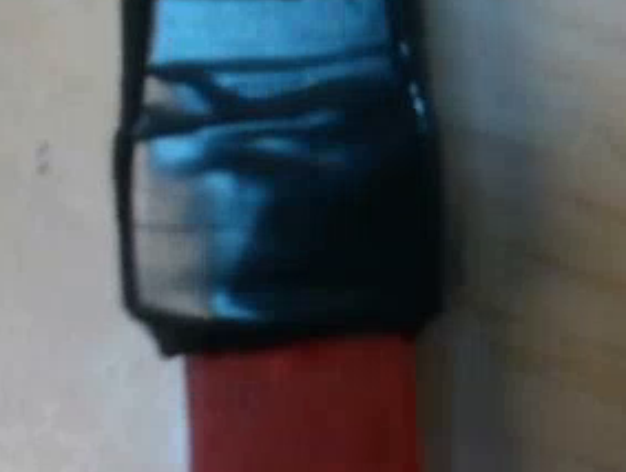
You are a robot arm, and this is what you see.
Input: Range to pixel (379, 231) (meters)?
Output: Roughly 0.107 meters.
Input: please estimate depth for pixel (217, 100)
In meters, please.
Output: Its depth is about 0.105 meters.
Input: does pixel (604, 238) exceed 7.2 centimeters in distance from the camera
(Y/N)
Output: Y
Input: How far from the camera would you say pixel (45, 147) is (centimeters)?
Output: I'd estimate 13.6 centimeters.
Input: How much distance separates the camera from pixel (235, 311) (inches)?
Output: Somewhere near 4.2 inches.
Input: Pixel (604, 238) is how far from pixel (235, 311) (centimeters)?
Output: ~4.4 centimeters
